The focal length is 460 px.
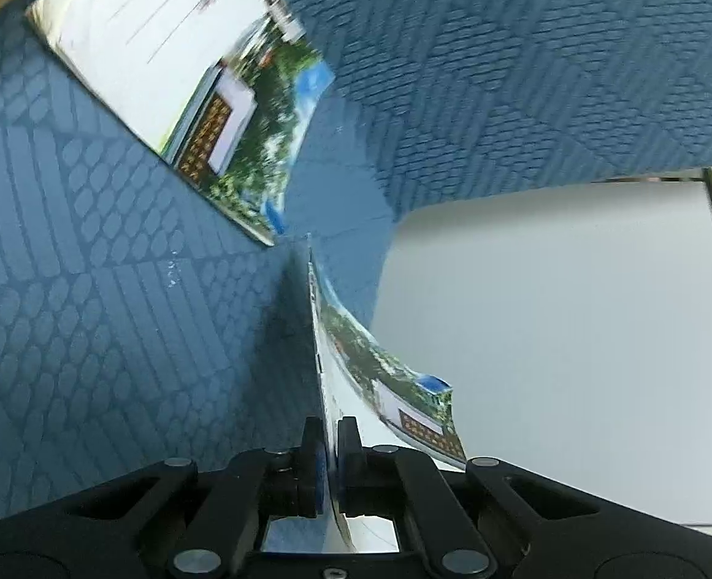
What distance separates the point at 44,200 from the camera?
150mm

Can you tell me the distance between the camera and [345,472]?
101 mm

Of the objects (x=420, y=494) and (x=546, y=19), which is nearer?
(x=420, y=494)

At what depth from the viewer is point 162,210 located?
0.207m

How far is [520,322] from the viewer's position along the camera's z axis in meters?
0.438

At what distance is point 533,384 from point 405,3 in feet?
1.134

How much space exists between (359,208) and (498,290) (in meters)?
0.183

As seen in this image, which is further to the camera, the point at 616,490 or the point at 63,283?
the point at 616,490

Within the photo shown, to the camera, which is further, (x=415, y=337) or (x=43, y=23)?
(x=415, y=337)

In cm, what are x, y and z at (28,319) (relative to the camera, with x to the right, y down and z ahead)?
(-12.7, 1.0, 14.3)

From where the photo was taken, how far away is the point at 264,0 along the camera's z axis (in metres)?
0.269

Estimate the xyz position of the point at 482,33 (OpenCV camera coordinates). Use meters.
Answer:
(0.096, -0.192, 0.292)

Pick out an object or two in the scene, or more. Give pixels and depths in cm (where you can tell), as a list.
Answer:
- thin booklet [385,379]
- blue textured mat [29,300]: 14.4 cm

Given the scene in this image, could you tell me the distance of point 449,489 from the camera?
0.079 meters

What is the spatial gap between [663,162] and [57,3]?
0.452m

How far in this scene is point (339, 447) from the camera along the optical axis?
113 mm

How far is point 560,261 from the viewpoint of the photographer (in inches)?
17.69

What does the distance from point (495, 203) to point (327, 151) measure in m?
0.263
